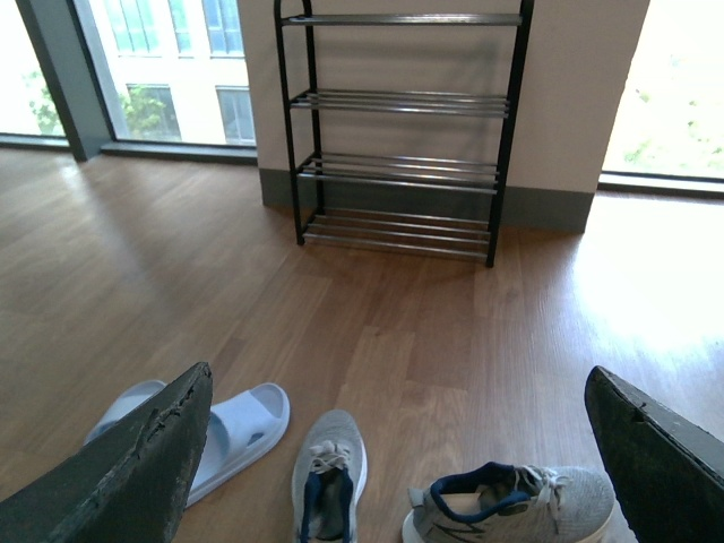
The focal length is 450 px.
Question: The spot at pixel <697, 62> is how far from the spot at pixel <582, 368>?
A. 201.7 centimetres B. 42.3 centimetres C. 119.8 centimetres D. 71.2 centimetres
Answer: C. 119.8 centimetres

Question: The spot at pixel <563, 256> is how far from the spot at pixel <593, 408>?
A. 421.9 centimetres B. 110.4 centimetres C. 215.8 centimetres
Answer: B. 110.4 centimetres

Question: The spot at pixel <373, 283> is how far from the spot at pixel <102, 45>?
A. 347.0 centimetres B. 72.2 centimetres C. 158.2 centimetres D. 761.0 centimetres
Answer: C. 158.2 centimetres

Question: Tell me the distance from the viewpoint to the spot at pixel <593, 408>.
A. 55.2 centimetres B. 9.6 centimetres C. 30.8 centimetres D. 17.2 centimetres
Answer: B. 9.6 centimetres

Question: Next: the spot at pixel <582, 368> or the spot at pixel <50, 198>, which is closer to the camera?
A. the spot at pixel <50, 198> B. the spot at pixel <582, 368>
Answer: B. the spot at pixel <582, 368>

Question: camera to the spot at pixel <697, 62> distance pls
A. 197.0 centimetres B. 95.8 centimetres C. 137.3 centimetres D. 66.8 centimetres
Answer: C. 137.3 centimetres

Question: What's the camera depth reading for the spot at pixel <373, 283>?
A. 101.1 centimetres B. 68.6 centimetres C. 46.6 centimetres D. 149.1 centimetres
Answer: A. 101.1 centimetres

